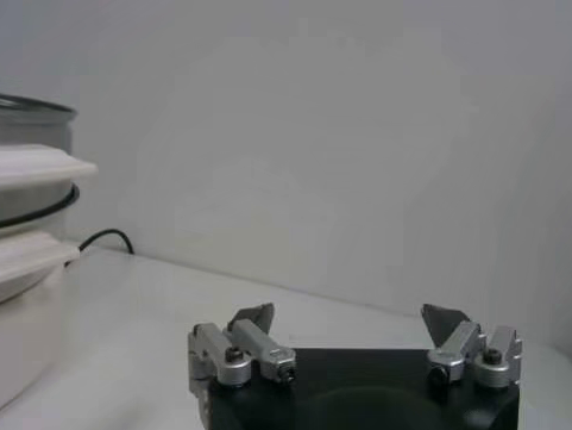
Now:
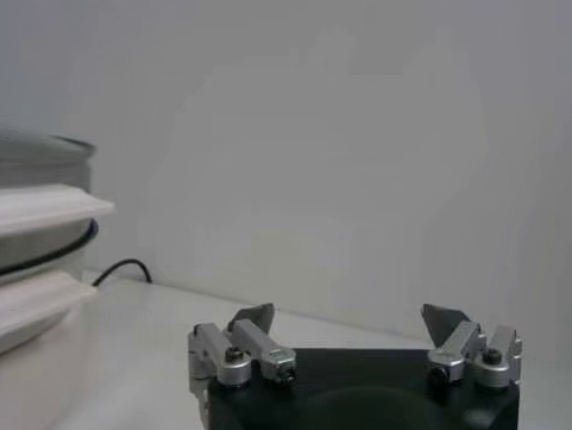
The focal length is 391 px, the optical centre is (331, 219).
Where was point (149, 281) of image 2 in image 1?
[131, 252]
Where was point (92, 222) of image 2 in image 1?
[73, 186]
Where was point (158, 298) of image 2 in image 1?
[141, 269]
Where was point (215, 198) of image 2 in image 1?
[199, 170]
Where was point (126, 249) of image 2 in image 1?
[106, 219]
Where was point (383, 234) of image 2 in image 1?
[364, 210]
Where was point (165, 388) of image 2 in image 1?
[147, 352]
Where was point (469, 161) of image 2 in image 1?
[449, 140]
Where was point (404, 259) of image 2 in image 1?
[384, 234]
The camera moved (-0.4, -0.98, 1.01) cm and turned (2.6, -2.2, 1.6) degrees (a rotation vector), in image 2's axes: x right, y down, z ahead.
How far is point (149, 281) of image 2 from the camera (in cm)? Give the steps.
Match in image 1: (131, 252)
Lens distortion: small
Without the rotation = (131, 252) rotated by (-2.6, 2.2, -1.6) degrees = (150, 274)
Parallax in y = 274 - 281 = -7 px, too small to triangulate
Depth ~ 60.1 cm
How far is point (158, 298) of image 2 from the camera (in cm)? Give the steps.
Match in image 1: (141, 269)
Lens distortion: small
Without the rotation = (141, 269) rotated by (-2.6, 2.2, -1.6) degrees = (160, 291)
Parallax in y = 291 - 298 = -7 px, too small to triangulate
Depth ~ 55.6 cm
